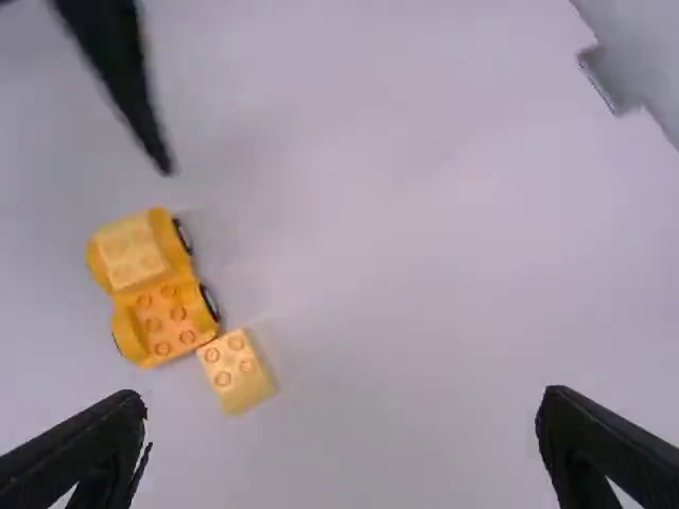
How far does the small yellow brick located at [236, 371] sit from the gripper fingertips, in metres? 0.177
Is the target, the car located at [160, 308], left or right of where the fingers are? left
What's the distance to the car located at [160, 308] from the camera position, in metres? 0.259
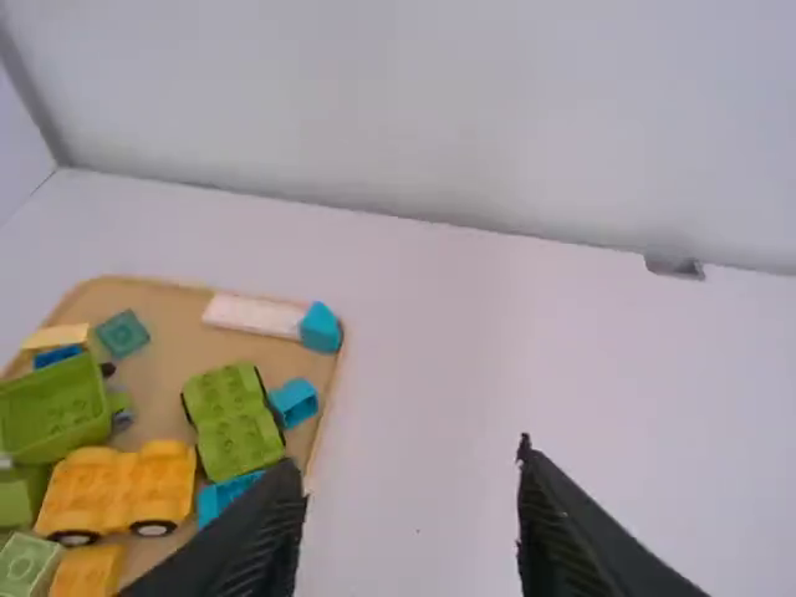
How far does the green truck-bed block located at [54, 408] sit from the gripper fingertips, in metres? 0.359
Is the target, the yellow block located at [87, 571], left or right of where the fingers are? left
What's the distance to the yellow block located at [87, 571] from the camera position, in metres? 0.299
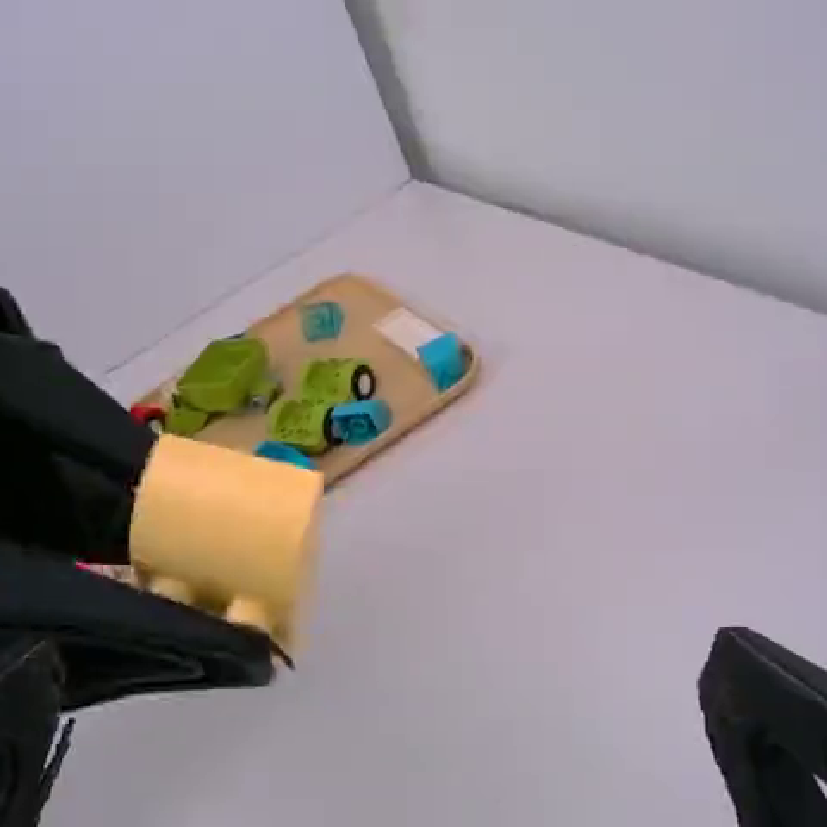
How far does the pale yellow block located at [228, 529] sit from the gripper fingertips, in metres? 0.040
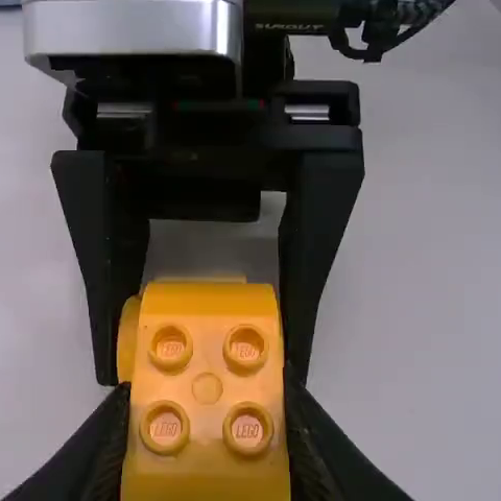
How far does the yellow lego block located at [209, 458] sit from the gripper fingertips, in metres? 0.018
